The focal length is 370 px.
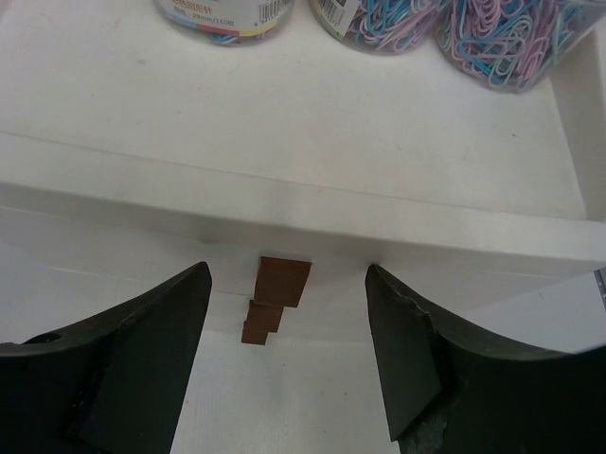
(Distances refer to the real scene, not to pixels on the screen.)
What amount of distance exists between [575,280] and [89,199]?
1.652 feet

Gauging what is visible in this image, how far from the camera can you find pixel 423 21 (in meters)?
0.15

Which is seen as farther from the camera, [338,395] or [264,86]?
[338,395]

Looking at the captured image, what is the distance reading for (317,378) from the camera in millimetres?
335

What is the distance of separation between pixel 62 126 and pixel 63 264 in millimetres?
86

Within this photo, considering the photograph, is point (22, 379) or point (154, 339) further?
point (154, 339)

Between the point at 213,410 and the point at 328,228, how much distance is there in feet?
0.85

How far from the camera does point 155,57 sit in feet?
0.46

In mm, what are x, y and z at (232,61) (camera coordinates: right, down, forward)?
(-28, -68, 146)

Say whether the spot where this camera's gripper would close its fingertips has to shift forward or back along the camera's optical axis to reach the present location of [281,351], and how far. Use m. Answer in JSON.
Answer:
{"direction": "forward", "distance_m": 0.190}

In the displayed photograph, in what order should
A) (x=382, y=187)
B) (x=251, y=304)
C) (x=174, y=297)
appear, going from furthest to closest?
(x=251, y=304) > (x=382, y=187) > (x=174, y=297)

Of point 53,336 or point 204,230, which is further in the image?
point 204,230

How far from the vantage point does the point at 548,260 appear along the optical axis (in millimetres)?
131

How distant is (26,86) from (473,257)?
0.547ft

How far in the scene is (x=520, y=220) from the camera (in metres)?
0.13

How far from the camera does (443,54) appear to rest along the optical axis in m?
0.17

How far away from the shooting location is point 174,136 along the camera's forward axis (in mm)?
129

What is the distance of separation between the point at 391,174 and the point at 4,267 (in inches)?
13.86

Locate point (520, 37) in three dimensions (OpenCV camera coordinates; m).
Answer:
(0.087, -0.079, 0.147)

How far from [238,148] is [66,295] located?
11.00 inches

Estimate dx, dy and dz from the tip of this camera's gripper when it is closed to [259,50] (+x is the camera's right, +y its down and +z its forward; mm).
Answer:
(-11, -91, 2)

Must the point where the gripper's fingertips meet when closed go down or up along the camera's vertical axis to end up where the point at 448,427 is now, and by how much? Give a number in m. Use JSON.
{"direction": "down", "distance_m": 0.021}

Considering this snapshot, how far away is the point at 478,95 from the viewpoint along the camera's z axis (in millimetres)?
165

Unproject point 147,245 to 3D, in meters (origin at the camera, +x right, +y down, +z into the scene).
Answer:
(-0.059, 0.005, 0.140)

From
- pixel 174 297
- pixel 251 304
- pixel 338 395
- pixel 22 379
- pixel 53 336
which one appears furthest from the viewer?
pixel 338 395

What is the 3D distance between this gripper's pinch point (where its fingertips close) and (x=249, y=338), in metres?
0.17

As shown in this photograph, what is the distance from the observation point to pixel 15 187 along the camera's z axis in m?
0.11
